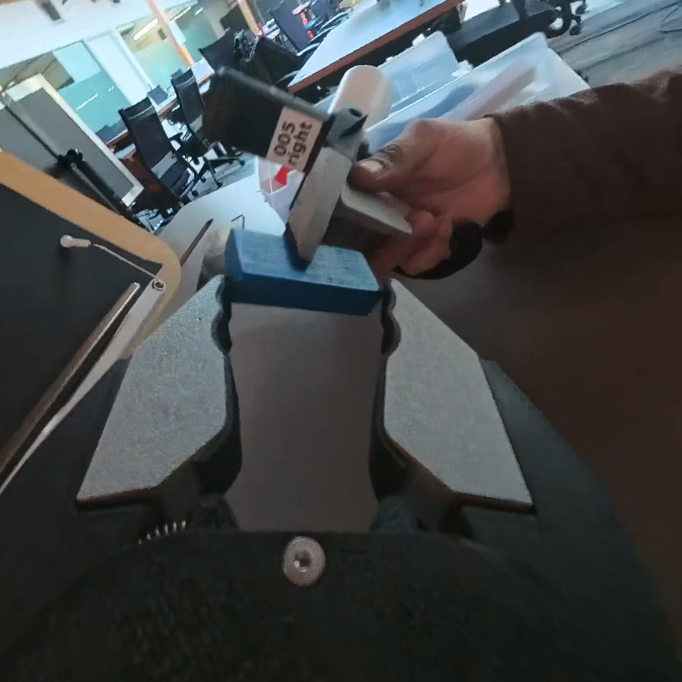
I'm trying to tell which is farther from the camera, the dark table @ [572, 370] or the blue rectangular block @ [338, 285]. Answer in a sentence.
Answer: I'd go with the dark table.
What's the camera's distance to the point at [468, 396]? Tell me briefly.
Answer: Around 8.5 cm.
From where the camera stands, is the point at [524, 51] or the point at [537, 383] closer? Answer in a sentence.
Answer: It looks like the point at [537, 383] is nearer.
